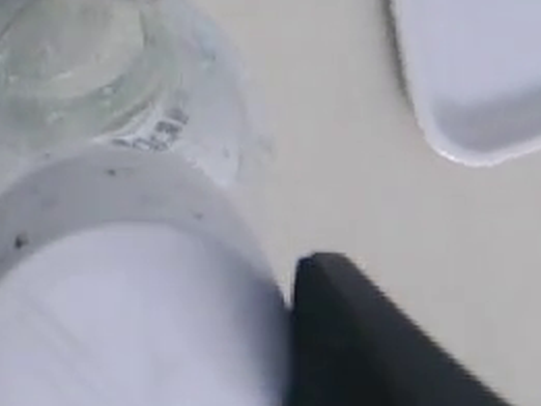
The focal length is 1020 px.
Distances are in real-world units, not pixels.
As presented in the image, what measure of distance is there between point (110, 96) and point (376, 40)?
0.796 ft

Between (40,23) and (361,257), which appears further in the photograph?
(361,257)

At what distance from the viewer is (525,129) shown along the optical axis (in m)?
0.415

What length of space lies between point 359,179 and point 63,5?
24.5 centimetres

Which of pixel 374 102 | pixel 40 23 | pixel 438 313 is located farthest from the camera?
pixel 438 313

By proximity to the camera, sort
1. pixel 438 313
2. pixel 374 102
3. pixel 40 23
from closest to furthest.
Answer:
pixel 40 23 < pixel 374 102 < pixel 438 313

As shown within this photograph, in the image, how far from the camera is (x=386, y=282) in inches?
16.35

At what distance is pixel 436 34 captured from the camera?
0.393m

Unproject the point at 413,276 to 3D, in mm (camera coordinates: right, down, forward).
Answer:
(54, 27, 420)

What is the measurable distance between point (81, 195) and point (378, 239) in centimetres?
30.5

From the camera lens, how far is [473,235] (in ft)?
1.398

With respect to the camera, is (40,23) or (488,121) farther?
(488,121)

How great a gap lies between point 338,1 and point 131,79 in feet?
0.749

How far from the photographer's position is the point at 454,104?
40.4cm

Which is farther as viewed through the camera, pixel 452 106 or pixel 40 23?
pixel 452 106

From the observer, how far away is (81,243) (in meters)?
0.105

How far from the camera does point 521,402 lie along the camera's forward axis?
458mm

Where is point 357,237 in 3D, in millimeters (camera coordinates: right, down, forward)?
(32, 12, 404)

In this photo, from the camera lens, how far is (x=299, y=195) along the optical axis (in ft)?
1.278

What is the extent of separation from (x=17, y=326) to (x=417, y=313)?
33.3 centimetres

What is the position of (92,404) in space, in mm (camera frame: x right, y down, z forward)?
(-15, 16, 86)

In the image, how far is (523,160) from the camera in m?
0.427

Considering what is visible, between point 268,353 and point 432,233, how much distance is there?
1.025 ft
